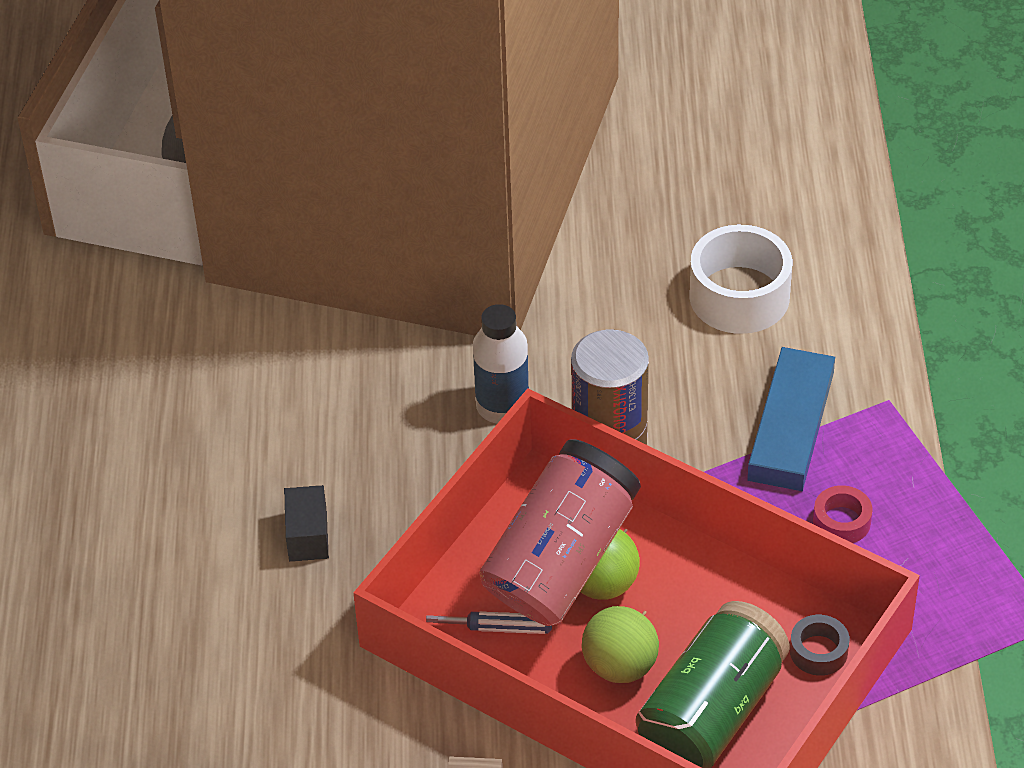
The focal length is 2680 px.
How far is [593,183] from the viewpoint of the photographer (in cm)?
259.2

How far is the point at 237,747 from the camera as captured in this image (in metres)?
2.175

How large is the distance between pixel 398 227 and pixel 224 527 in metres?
0.308

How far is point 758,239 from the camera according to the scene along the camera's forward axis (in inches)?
97.61

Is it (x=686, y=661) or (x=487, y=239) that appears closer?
(x=686, y=661)

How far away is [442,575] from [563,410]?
17.6 centimetres

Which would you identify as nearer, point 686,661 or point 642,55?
point 686,661

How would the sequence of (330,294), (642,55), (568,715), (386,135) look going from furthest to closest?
(642,55) > (330,294) > (386,135) > (568,715)

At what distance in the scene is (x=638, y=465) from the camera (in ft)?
7.513

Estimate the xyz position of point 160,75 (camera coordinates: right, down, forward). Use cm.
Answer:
(-35.3, -31.0, 269.5)

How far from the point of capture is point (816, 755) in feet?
6.972

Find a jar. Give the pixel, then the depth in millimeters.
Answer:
(715, 683), 2114 millimeters

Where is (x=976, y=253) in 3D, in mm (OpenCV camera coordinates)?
(595, -167, 3433)

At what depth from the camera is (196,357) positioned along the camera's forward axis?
2456 mm

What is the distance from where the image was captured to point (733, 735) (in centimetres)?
212.7

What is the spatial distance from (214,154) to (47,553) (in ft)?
1.254

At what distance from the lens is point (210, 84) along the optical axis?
2317mm

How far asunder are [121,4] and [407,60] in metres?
0.466
